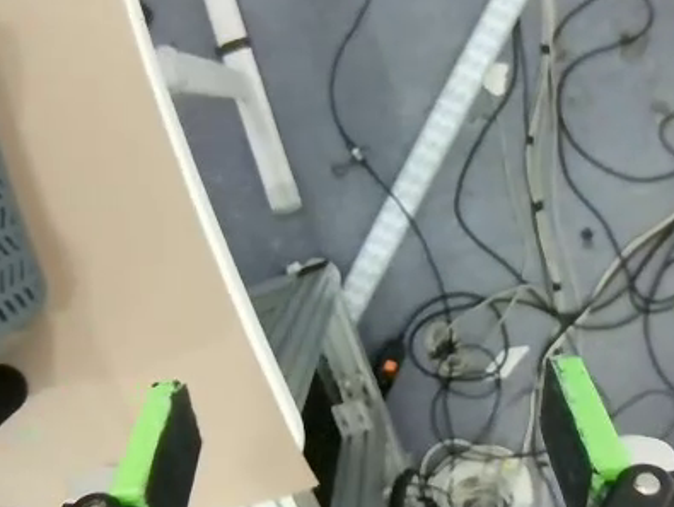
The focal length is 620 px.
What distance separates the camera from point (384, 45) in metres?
1.16

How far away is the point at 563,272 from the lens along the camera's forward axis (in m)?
1.22

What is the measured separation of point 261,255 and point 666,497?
1.22m

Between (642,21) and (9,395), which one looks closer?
(9,395)

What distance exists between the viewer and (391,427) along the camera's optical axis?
1.31 metres

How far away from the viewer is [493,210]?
1.21m

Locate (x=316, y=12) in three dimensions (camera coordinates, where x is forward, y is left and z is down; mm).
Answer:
(1162, 47, -472)

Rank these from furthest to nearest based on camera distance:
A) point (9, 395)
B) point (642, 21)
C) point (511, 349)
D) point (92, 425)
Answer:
point (511, 349), point (642, 21), point (92, 425), point (9, 395)

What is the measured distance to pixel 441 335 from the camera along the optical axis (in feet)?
4.19

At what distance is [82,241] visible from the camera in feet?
1.20

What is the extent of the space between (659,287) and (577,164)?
33.0 cm

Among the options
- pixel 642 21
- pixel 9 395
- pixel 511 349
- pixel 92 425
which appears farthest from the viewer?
pixel 511 349

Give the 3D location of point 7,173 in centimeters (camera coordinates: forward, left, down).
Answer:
(36.0, 21.3, -4.9)

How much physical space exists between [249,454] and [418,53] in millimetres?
953

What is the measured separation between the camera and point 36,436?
0.41 m

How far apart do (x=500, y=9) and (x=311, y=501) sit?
3.124ft

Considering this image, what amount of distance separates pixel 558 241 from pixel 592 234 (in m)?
0.07

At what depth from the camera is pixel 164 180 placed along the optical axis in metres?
0.35

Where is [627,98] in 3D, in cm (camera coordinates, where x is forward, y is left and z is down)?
(112.9, -58.1, -31.2)

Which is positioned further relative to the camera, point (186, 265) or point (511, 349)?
point (511, 349)

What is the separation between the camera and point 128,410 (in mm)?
390

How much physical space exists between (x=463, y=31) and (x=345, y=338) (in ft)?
2.06

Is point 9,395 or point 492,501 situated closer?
point 9,395
